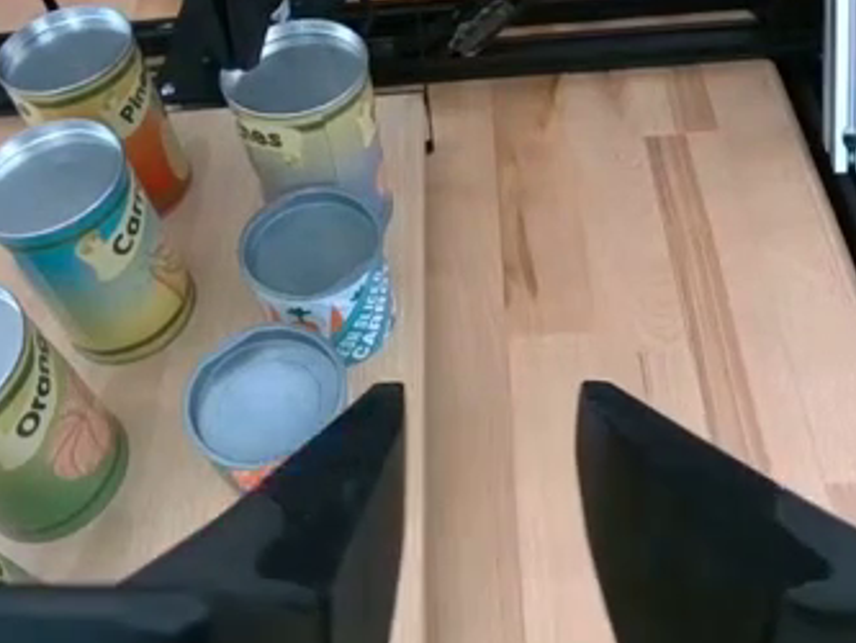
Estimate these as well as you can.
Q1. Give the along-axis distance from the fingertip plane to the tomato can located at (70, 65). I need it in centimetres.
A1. 31.2 centimetres ahead.

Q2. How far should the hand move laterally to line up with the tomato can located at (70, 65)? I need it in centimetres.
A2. About 17.5 centimetres left.

